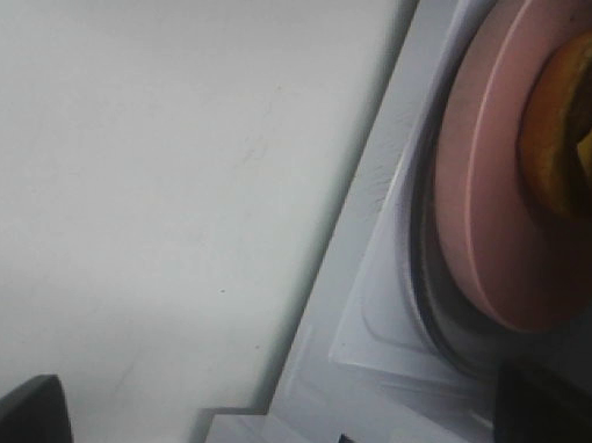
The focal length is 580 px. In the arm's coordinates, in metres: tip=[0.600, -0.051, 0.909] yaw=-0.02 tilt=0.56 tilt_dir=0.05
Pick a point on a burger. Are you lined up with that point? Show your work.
Burger: at (580, 142)
Going straight down, the gripper lands at: (68, 227)
Gap right in the image ≈ 0.233 m
Gap up in the image ≈ 0.032 m
Image right, in the arm's axes = (cos(yaw), sin(yaw)) = (cos(-0.02), sin(-0.02)) = (1.000, -0.020)
Image up, in the arm's axes = (-sin(yaw), cos(yaw)) = (0.020, 1.000)
Move = gap right * image right + gap up * image up = 0.233 * (1.000, -0.020) + 0.032 * (0.020, 1.000) = (0.234, 0.027) m
Goal = tip + move = (0.600, -0.051) + (0.234, 0.027) = (0.834, -0.024) m
Distance to move = sqrt(0.234^2 + 0.027^2) = 0.236 m
Lined up (within 0.02 m)? 0.236 >= 0.02, so no
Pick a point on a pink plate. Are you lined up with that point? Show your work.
Pink plate: at (529, 267)
Going straight down, the gripper lands at: (68, 227)
Gap right in the image ≈ 0.243 m
Gap up in the image ≈ -0.043 m
Image right, in the arm's axes = (cos(yaw), sin(yaw)) = (cos(-0.02), sin(-0.02)) = (1.000, -0.020)
Image up, in the arm's axes = (-sin(yaw), cos(yaw)) = (0.020, 1.000)
Move = gap right * image right + gap up * image up = 0.243 * (1.000, -0.020) + (-0.043) * (0.020, 1.000) = (0.242, -0.048) m
Goal = tip + move = (0.600, -0.051) + (0.242, -0.048) = (0.842, -0.099) m
Distance to move = sqrt(0.242^2 + (-0.048)^2) = 0.247 m
Lined up (within 0.02 m)? 0.247 >= 0.02, so no
